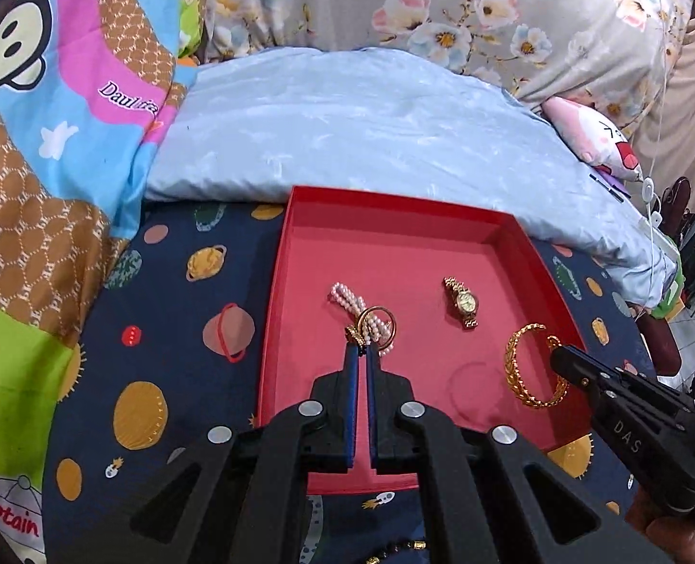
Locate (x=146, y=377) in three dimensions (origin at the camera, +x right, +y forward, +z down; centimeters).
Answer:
(-15.0, 17.5, 7.2)

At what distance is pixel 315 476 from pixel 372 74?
89.8 cm

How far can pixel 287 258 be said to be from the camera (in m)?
0.251

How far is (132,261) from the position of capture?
0.241 meters

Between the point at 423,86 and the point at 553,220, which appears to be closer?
the point at 553,220

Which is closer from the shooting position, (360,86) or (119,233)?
(119,233)

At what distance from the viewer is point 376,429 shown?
0.075 m

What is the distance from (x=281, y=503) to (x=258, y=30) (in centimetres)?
113.2

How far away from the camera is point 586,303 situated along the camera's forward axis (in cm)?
29.0

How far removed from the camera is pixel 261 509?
0.044m

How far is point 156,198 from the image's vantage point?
0.273 meters

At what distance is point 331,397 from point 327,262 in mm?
189

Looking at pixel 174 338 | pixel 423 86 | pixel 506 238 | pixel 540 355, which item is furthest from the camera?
pixel 423 86

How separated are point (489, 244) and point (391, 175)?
143 millimetres

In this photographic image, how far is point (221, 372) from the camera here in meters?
0.190

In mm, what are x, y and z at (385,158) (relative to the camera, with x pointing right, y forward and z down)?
(46, 344, -154)

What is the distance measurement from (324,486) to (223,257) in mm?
209

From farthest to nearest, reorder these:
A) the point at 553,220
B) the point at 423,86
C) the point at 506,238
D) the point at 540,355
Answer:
the point at 423,86 > the point at 553,220 > the point at 506,238 > the point at 540,355

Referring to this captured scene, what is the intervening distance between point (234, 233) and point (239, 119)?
8.28 inches

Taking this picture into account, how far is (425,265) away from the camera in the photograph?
284 millimetres

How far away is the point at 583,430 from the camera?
0.152 m

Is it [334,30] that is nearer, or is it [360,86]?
[360,86]

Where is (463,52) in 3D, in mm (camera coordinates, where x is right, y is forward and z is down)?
(395, 743, -803)
